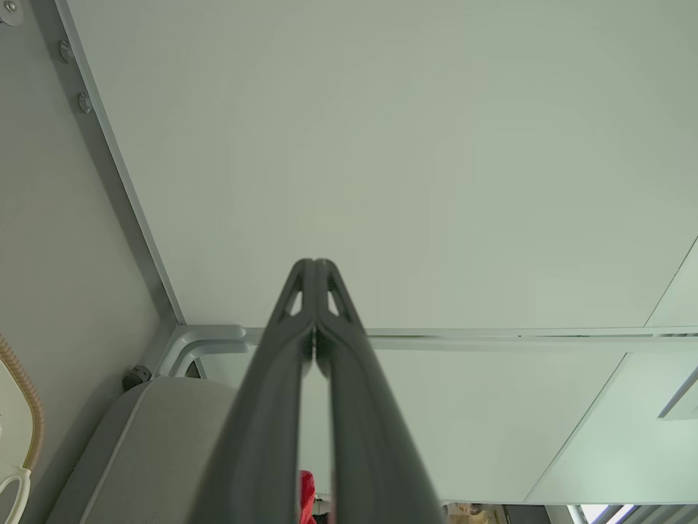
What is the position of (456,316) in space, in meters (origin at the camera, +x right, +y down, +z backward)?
(0.245, 0.123, -0.854)

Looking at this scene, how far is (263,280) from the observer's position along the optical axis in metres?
0.79

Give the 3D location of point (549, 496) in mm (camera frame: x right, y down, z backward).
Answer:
(690, 811, -1301)

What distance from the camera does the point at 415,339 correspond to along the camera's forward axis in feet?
2.94

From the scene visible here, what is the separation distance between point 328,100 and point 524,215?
0.41 m

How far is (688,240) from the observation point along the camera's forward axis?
0.71 m

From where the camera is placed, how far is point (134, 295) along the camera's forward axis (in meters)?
0.78

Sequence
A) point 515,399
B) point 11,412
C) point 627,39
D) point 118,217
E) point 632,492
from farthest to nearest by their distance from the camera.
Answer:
point 632,492 → point 515,399 → point 118,217 → point 627,39 → point 11,412

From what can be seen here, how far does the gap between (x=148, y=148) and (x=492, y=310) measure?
78.8 centimetres

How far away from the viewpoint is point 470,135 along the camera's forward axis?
23.73 inches

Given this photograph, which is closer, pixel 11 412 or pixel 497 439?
pixel 11 412

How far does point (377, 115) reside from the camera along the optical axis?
58.7cm

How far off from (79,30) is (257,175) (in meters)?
0.36

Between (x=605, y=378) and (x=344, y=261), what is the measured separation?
0.72m

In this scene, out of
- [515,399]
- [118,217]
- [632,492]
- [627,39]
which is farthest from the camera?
[632,492]

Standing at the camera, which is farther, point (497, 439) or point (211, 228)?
point (497, 439)

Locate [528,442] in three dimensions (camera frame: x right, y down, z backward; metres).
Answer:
(0.524, 0.527, -1.107)

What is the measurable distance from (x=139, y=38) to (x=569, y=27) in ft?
2.09

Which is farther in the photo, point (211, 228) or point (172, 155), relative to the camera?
point (211, 228)

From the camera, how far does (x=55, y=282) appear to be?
1.783 feet

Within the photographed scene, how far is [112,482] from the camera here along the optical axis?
525 mm

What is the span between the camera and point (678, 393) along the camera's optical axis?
3.091ft

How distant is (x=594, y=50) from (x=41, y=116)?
2.821 ft
